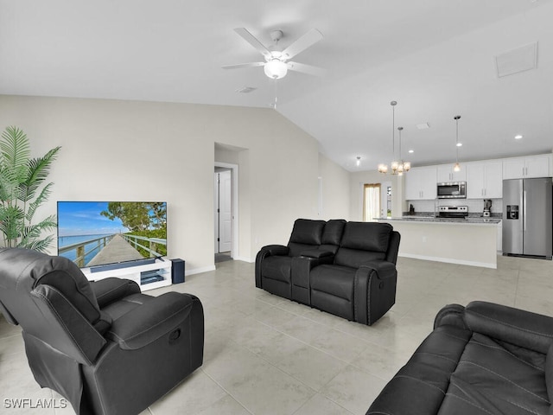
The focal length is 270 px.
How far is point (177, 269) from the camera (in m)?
4.105
